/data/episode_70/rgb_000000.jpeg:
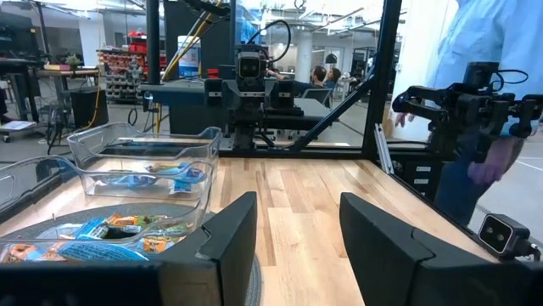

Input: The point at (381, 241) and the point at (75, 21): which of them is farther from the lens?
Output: point at (75, 21)
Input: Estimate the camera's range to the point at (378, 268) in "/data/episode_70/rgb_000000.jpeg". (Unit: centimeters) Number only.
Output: 7.4
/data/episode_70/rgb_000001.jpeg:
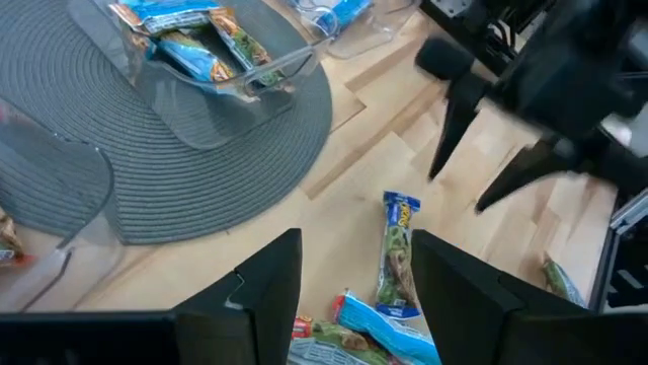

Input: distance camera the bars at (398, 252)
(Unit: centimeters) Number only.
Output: 31.7
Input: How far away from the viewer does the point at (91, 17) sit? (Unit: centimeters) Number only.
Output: 34.0
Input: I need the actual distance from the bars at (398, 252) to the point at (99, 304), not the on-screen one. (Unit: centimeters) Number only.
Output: 25.0
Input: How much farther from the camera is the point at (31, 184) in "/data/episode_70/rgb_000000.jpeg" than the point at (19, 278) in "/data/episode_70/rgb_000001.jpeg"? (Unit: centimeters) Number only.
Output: 27.1
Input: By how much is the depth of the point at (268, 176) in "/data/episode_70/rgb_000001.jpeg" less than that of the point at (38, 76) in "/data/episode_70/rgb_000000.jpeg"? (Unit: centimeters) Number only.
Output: 304.9
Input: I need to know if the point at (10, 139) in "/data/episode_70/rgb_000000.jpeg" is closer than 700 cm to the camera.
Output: yes
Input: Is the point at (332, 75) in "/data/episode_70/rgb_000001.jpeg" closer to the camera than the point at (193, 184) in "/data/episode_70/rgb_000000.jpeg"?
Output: yes
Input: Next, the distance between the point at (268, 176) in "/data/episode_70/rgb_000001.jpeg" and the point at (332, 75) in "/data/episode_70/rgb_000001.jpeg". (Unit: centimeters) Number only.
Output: 18.0
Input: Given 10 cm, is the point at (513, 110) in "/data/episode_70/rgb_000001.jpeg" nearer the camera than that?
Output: no
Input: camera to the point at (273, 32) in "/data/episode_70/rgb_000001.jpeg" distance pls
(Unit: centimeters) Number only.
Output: 42.5
